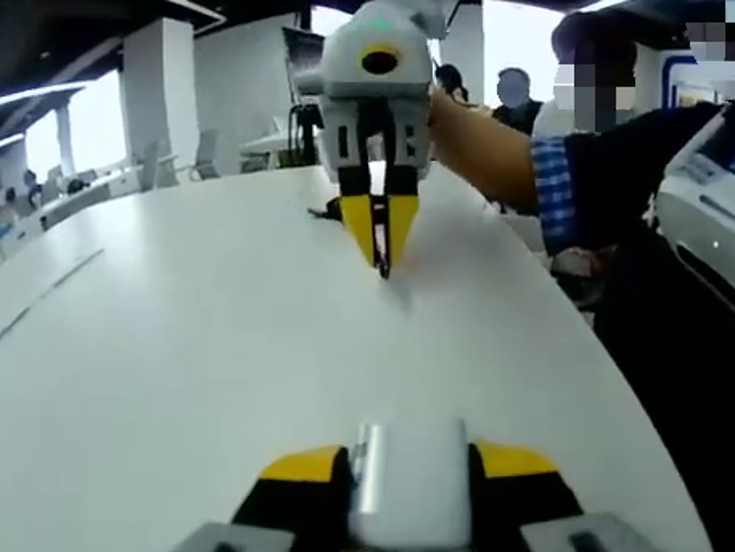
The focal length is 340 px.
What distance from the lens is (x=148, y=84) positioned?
321.5 cm

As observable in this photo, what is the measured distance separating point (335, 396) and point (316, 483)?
81 mm

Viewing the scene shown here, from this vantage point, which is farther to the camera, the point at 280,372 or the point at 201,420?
the point at 280,372

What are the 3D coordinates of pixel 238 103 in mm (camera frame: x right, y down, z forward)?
(-2034, -2640, 4491)

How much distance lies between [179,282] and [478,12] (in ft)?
17.005

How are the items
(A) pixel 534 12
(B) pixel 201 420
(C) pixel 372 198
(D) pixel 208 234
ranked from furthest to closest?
(A) pixel 534 12, (D) pixel 208 234, (C) pixel 372 198, (B) pixel 201 420

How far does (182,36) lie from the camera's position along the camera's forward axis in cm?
331.4

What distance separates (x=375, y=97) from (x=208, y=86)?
5.687 metres

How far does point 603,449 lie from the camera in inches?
4.18

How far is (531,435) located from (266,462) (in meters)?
0.115

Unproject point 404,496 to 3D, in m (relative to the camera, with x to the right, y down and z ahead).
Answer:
(0.008, 0.057, 0.074)

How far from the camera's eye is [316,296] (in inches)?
9.54

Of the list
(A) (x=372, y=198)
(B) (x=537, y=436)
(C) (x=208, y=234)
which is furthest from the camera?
(C) (x=208, y=234)

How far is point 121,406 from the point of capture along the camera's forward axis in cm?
14.9

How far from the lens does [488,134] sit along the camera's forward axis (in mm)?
347

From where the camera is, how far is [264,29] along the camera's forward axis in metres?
3.984

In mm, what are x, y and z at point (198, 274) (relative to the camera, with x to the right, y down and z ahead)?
(-162, -3, 296)

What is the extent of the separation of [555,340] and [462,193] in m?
0.341

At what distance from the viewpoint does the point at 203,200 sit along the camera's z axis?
60.0 centimetres

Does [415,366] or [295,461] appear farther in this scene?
[415,366]

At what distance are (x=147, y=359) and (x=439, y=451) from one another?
7.71 inches

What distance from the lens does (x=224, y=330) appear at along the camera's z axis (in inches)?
8.37

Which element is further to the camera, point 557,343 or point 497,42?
point 497,42
